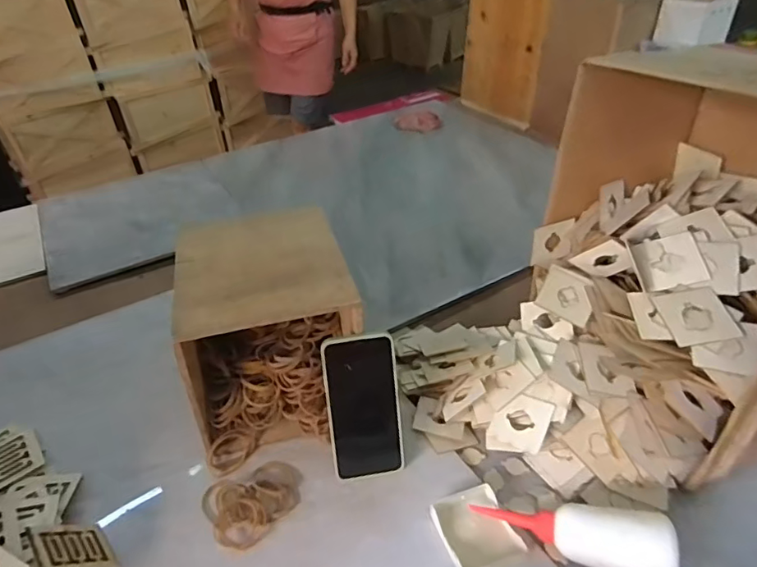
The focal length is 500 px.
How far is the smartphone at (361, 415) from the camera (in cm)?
56.6
